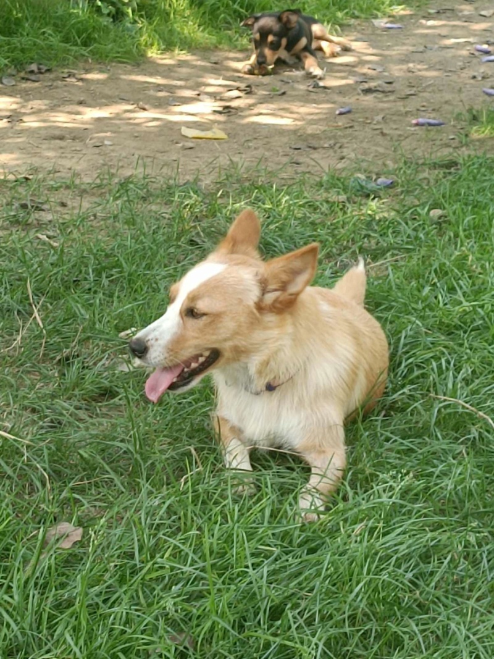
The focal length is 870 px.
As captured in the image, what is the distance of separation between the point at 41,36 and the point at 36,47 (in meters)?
0.15

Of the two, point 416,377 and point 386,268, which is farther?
point 386,268

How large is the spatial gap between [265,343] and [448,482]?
800 millimetres

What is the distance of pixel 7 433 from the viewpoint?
3.26 m

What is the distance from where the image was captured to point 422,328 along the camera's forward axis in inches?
156

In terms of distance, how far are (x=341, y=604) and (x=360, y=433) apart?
99cm

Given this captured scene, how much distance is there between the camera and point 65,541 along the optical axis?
2.74 metres

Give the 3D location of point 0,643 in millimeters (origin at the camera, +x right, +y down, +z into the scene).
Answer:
(-661, 841, 2338)

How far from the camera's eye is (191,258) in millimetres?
4699

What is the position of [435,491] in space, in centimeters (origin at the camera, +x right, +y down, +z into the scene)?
(65, 56, 303)

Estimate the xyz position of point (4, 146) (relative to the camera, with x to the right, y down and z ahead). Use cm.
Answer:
(-169, -128, 607)

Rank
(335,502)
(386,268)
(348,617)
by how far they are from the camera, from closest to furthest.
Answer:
(348,617), (335,502), (386,268)

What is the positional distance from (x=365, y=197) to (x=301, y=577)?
331cm

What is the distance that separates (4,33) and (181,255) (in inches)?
160

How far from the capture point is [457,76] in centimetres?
805

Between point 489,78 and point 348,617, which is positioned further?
point 489,78

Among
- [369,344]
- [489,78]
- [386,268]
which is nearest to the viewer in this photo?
[369,344]

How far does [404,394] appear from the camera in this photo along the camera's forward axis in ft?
12.0

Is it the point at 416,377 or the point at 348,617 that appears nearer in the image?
the point at 348,617

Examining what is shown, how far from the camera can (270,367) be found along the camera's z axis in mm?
3166

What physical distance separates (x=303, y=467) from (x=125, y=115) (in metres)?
4.40

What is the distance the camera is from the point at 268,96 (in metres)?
7.61

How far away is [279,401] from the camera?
126 inches
